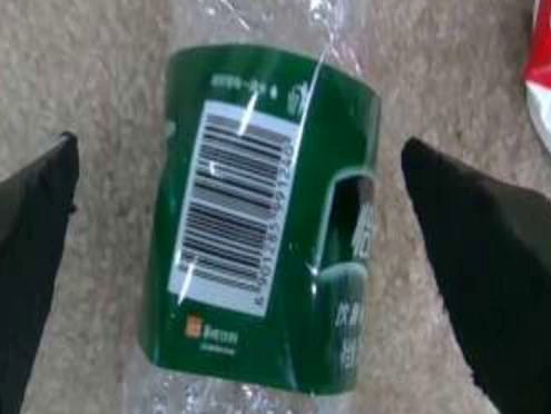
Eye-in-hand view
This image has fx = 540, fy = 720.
Question: Answer this for the image: the surface at (85, 169) closer to the camera than the surface at (10, 375)? Answer yes or no.
Answer: No.

Question: Answer this for the image: the surface at (471, 254) closer to the camera than the surface at (5, 237)? Answer yes or no.
Answer: No.

Question: Answer this for the image: the surface at (35, 125) closer to the camera than the surface at (379, 299)? Answer yes or no.
Answer: Yes.

Question: Give me the range from the camera to the surface at (399, 230).
Answer: 203 millimetres.

Question: Please estimate how far the surface at (35, 125) lies from the surface at (85, 169).
Answer: 18 millimetres.

